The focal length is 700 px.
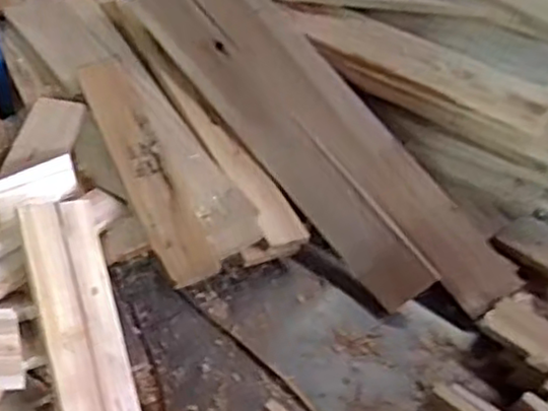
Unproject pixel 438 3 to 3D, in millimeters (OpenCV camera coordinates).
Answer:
(193, -242, 913)

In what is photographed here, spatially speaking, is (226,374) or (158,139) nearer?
(226,374)

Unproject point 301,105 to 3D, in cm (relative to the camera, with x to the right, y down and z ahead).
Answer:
(2.9, -11.9, 86.9)

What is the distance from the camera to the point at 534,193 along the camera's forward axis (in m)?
0.886

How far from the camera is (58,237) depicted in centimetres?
68.3

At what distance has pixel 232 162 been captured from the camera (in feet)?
2.822

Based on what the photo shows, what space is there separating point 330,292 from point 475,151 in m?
0.237

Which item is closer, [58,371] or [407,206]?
[58,371]

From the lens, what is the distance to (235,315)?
31.45 inches

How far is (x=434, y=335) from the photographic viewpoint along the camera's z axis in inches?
32.35

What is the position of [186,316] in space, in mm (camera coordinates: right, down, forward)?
(-102, 127, 788)

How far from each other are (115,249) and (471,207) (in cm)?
44.7

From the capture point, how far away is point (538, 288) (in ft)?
2.886

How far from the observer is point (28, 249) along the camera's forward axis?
0.668 meters

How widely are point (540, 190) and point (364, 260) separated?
21.9 cm

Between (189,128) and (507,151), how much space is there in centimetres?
37.0

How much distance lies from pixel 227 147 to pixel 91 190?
0.581 ft

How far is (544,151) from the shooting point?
0.851 meters

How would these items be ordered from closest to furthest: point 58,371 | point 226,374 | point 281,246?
point 58,371 < point 226,374 < point 281,246

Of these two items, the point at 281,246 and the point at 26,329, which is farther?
the point at 281,246

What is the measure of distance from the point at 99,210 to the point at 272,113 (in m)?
0.244

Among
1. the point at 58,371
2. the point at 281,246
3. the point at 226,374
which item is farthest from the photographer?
the point at 281,246

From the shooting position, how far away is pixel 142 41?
937mm
